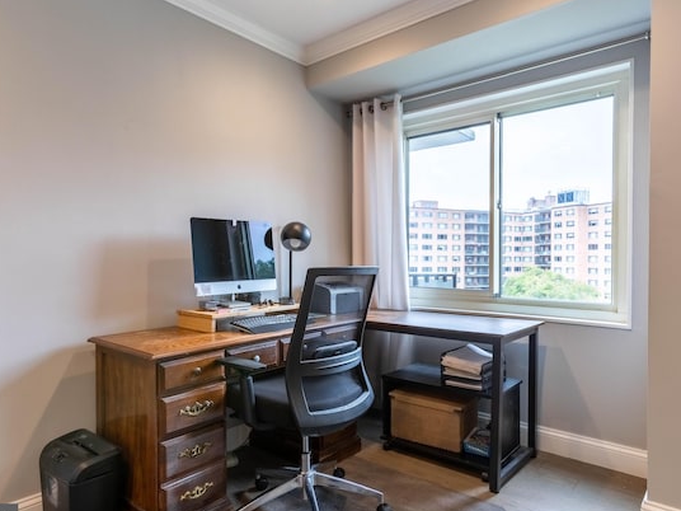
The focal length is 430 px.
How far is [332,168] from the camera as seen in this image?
3392 millimetres

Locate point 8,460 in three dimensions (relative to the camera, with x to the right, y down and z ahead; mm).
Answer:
(-1383, 854, 1774)

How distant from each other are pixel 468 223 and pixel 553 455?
1.56 metres

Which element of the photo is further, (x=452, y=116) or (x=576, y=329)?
(x=452, y=116)

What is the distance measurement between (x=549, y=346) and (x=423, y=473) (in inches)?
42.5

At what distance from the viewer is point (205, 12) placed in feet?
8.15

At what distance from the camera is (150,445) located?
1.69m

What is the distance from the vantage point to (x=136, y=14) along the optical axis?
2.21m

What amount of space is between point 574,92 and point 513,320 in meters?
1.43

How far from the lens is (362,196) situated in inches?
131

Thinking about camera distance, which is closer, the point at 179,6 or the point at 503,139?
the point at 179,6

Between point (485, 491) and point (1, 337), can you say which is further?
point (485, 491)

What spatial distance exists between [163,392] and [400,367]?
5.95 feet

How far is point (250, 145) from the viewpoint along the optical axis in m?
2.77

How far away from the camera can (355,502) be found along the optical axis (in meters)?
2.04

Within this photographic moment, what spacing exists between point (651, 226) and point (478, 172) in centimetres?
140

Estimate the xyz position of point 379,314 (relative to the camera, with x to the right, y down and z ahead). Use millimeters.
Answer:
(265, 406, 2958)

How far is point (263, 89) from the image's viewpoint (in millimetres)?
2852

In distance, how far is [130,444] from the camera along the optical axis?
1.80 meters

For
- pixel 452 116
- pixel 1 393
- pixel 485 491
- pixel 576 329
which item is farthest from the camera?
pixel 452 116

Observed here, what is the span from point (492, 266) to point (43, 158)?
2628 millimetres

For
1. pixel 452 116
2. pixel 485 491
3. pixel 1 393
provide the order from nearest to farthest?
1. pixel 1 393
2. pixel 485 491
3. pixel 452 116

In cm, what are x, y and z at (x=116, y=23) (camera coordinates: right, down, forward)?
(-110, -114, 212)
